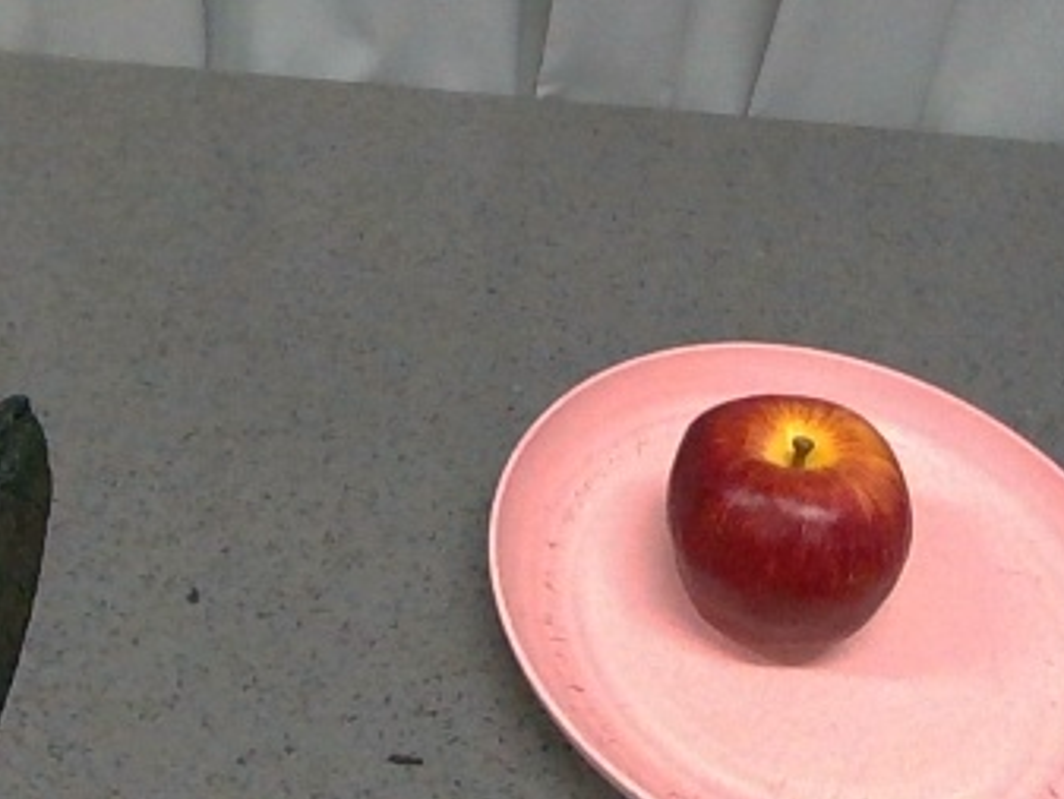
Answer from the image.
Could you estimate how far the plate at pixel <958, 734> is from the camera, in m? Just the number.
0.400
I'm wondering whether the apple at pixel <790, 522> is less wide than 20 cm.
Yep
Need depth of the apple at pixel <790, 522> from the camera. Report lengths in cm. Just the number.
38.3
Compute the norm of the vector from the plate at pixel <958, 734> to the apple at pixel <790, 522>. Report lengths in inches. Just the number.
3.7
